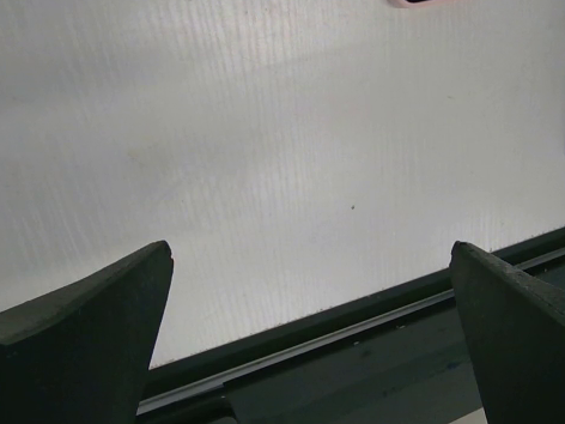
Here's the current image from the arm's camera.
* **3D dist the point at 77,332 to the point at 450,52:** 28 centimetres
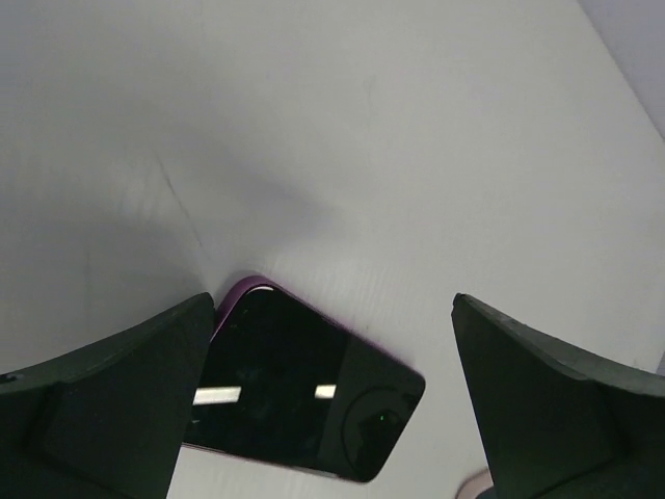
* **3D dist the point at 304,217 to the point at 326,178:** 2 centimetres
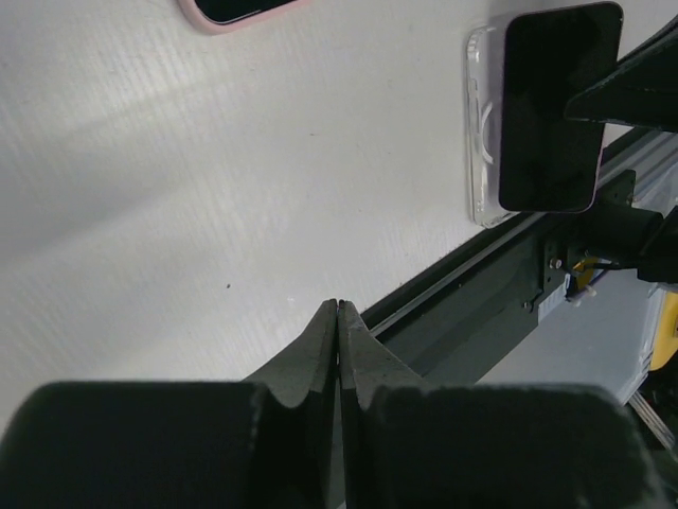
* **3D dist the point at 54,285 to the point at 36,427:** 18 centimetres
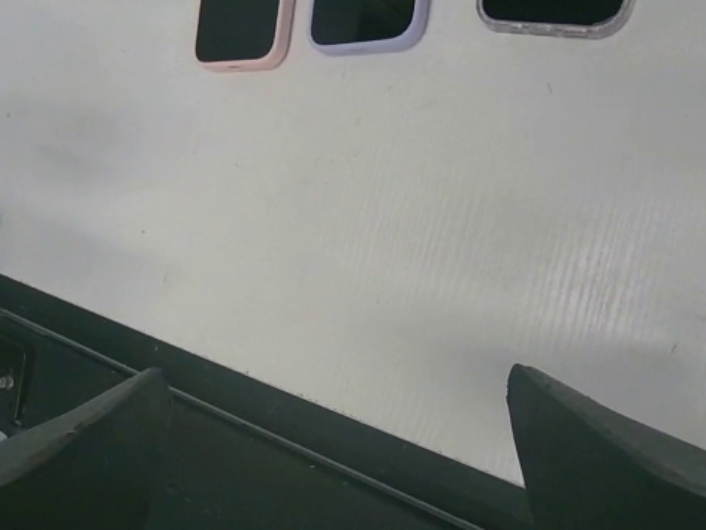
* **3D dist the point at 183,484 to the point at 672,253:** 34 centimetres
